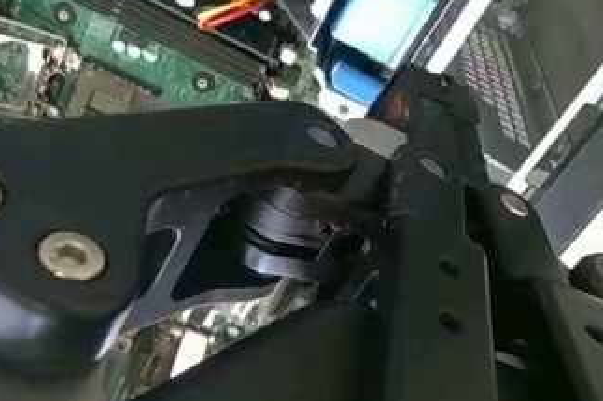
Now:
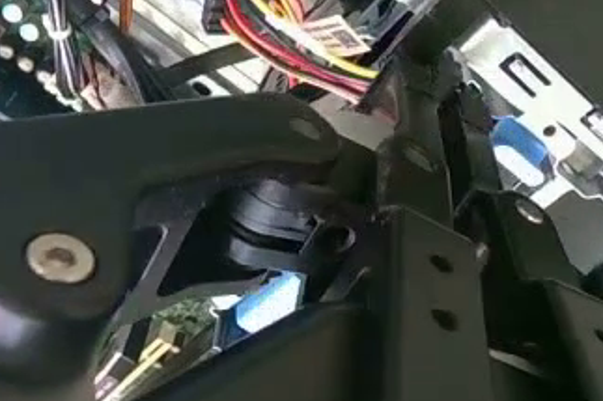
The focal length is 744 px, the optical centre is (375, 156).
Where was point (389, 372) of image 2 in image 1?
on the gripper
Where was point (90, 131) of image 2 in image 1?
on the gripper
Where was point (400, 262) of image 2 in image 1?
on the gripper
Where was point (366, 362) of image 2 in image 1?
on the gripper
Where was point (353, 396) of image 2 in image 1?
on the gripper
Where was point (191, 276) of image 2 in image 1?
on the gripper
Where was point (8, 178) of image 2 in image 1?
on the gripper
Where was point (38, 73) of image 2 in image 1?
out of view
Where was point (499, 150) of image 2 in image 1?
out of view
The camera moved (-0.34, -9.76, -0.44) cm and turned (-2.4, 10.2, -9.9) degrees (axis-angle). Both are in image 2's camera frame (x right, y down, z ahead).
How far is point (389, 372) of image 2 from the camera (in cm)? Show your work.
In image 1: it moves with the camera, so can't triangulate
Estimated depth ≈ 7.1 cm
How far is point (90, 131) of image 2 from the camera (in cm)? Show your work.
In image 1: it moves with the camera, so can't triangulate
Estimated depth ≈ 8.7 cm
